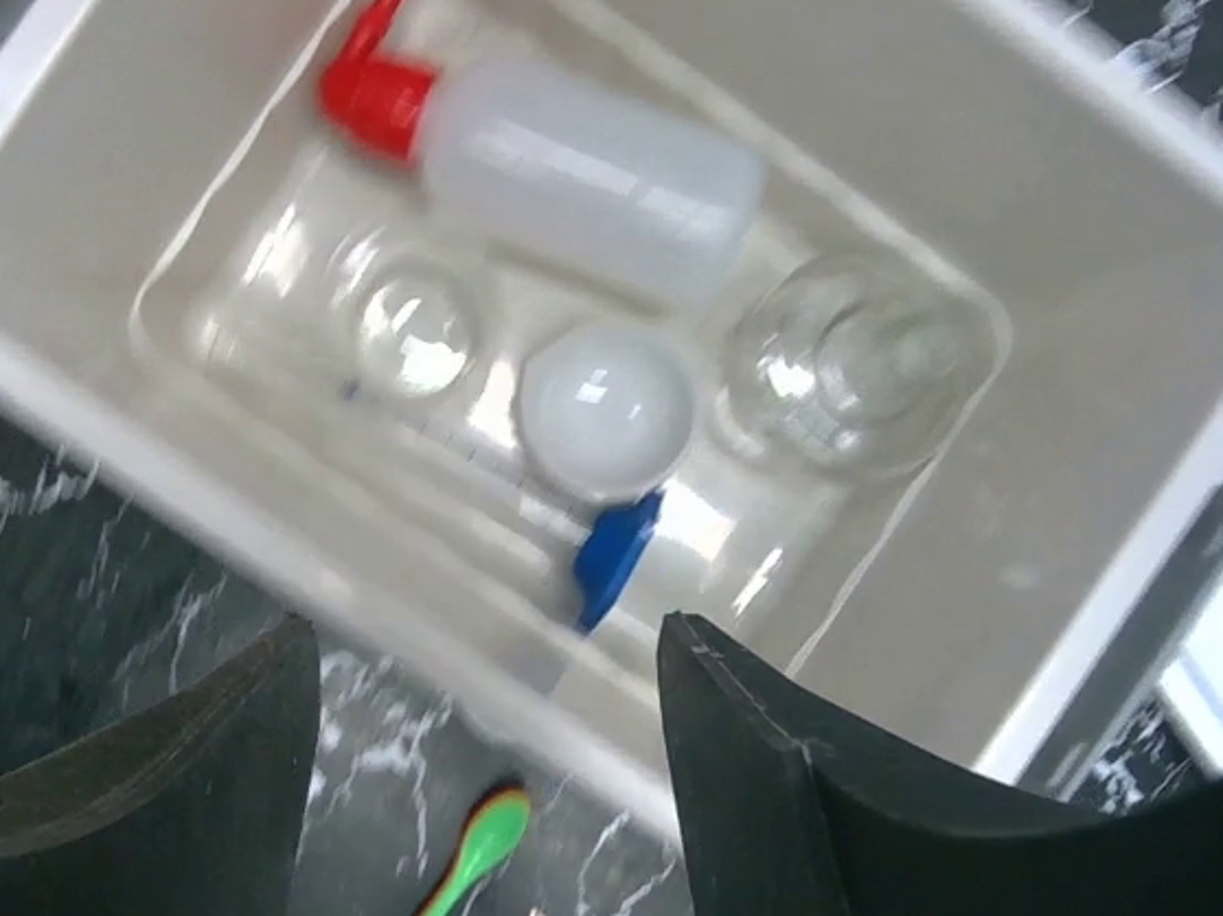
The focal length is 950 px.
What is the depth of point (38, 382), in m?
0.210
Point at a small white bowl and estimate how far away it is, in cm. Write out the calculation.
Pixel: (608, 388)
Edge pixels: (531, 461), (682, 364)
Span in the image = √((682 - 531)² + (461 - 364)²) = 179 px
Real span ≈ 6.9 cm
Depth = focal length × real span / span in the image = 950 × 6.9 / 179 = 36.6 cm
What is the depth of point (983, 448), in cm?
31.0
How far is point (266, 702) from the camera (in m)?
0.106
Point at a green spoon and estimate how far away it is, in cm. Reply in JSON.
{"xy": [498, 820], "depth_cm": 36.0}
